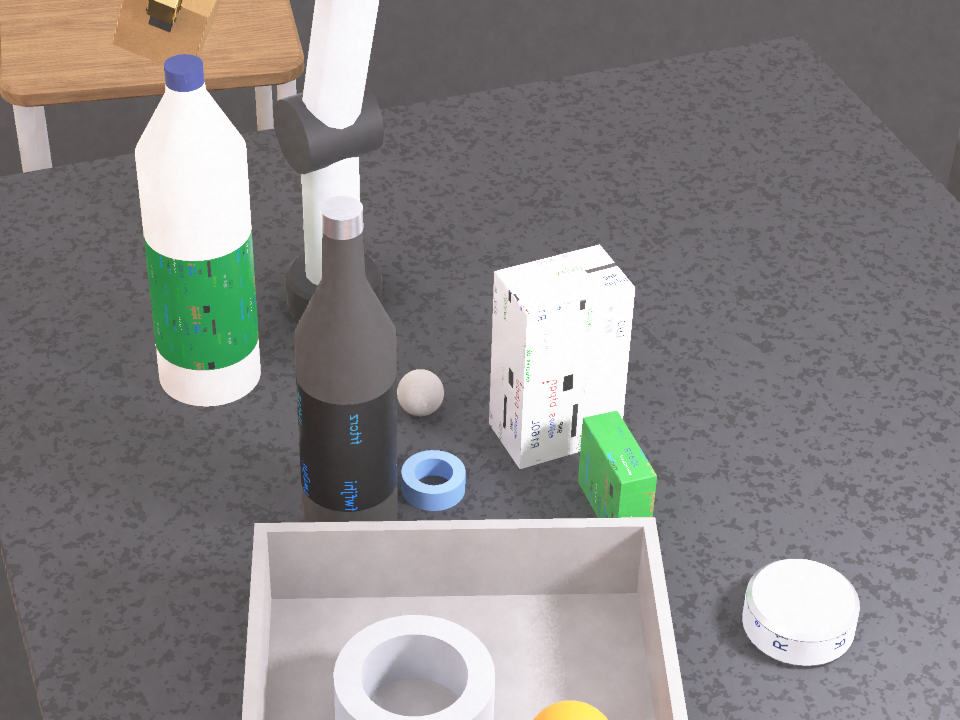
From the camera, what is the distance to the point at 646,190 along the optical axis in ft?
6.300

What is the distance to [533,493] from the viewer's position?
1.581m

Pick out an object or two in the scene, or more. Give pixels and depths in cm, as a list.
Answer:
- bottle [346, 383]: 141.9 cm

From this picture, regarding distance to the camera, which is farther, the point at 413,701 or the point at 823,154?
the point at 823,154

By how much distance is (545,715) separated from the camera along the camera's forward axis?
4.334ft

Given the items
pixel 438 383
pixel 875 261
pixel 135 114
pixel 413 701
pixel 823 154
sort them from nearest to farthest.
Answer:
pixel 413 701 → pixel 438 383 → pixel 875 261 → pixel 823 154 → pixel 135 114

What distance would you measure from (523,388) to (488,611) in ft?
0.609

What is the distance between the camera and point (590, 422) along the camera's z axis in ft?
5.057

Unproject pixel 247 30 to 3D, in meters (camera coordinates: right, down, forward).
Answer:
(-0.347, -0.492, 2.887)

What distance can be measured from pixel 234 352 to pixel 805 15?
2510 millimetres

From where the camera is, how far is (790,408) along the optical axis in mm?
1670

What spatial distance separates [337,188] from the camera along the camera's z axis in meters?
1.662

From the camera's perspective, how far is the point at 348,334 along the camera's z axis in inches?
55.23

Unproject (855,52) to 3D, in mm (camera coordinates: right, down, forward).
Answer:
(733, -600, 3778)

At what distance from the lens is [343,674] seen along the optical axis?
1361mm

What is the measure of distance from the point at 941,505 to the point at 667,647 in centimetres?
34.4

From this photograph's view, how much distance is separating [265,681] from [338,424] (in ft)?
0.644

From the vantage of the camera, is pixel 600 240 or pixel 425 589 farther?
pixel 600 240
